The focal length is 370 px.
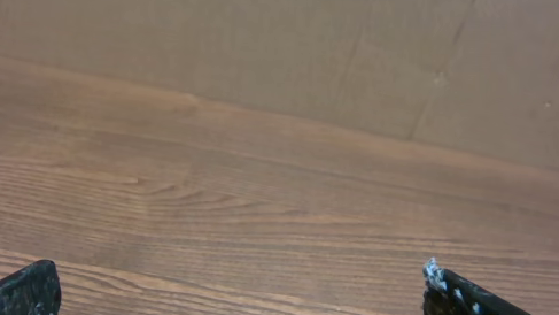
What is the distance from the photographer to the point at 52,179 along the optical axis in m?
0.35

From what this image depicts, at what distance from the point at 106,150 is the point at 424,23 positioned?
48.6cm

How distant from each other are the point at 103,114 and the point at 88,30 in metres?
0.17

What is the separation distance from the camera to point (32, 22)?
0.54 metres

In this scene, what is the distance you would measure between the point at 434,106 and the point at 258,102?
29.3cm

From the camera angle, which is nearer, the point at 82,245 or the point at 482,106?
the point at 82,245

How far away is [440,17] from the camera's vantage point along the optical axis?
1.877 ft

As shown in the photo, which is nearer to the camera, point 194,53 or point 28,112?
point 28,112

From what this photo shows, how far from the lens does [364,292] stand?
0.34 meters

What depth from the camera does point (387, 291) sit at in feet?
1.13

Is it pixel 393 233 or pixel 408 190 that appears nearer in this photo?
pixel 393 233

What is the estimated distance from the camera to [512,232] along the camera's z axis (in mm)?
485

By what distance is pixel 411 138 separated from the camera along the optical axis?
0.67 metres

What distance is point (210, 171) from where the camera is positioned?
43.2 cm

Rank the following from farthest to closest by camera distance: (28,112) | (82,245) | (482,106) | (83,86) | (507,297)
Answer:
(482,106) → (83,86) → (28,112) → (507,297) → (82,245)

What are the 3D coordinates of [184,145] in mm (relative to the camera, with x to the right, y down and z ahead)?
(-122, -15, 467)

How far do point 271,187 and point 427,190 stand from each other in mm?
228

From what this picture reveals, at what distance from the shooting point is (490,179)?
60.4 cm

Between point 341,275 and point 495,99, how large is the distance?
1.529 ft

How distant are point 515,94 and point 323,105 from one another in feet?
1.03

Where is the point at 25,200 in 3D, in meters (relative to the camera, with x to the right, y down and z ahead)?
(-0.230, 0.039, 0.319)

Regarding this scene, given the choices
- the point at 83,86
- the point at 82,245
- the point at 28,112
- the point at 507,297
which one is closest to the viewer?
the point at 82,245

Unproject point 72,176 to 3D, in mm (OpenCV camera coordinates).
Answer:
(-211, 19, 364)
